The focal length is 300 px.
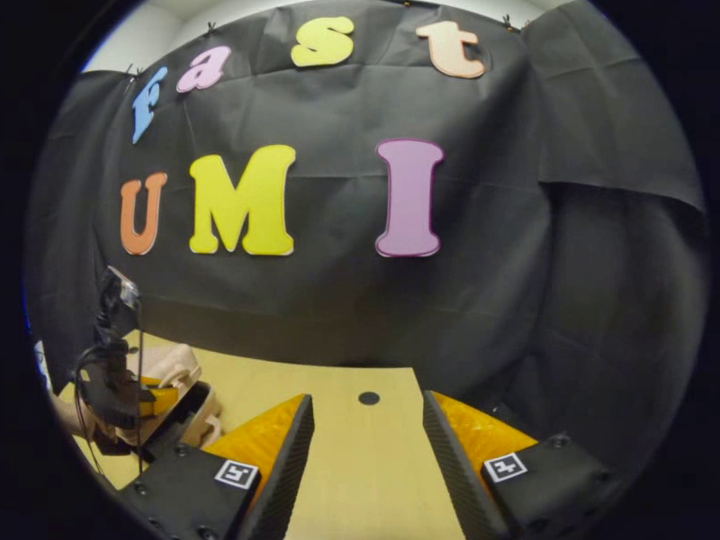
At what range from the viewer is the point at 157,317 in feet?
2.777

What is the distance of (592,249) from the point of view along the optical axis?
59.4 centimetres

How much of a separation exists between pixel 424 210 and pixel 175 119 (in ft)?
2.713

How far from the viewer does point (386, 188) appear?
709 millimetres

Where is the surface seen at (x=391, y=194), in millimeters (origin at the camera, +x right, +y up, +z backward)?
(77, 213, -712)

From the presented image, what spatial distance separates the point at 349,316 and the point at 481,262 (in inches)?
15.70

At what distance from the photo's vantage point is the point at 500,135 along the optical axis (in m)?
0.672

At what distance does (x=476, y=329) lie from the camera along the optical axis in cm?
79.7

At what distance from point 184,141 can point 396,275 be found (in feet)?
2.557

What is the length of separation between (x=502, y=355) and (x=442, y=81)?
93.5 centimetres

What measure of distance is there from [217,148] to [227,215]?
0.773 ft

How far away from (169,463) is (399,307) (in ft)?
2.459

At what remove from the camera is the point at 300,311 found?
2.646ft

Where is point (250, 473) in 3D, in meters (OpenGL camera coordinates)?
(-0.034, -0.070, -0.065)

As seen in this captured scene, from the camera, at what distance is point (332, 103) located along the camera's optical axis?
2.193 feet

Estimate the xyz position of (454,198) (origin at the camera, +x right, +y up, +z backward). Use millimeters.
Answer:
(241, 211, -712)

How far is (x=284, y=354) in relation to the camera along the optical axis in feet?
2.776

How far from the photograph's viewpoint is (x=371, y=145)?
689mm
